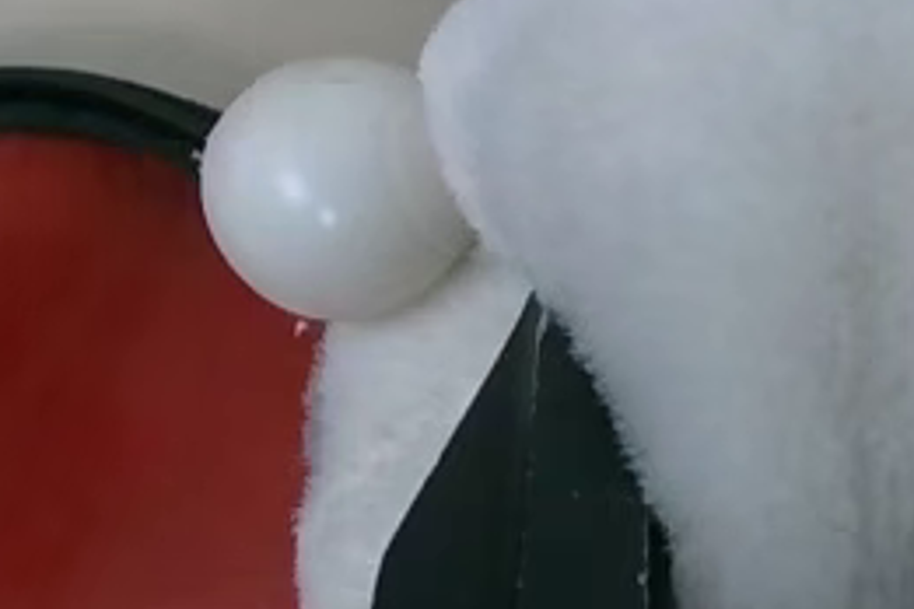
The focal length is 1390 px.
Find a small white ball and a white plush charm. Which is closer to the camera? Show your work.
Small white ball: pixel (330, 211), depth ≈ 9.5 cm
White plush charm: pixel (726, 124), depth ≈ 7.1 cm
Depths: 7.1 < 9.5
Closer to the camera: white plush charm
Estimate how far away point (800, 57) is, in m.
0.073
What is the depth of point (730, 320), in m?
0.067
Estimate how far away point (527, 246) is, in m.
0.079
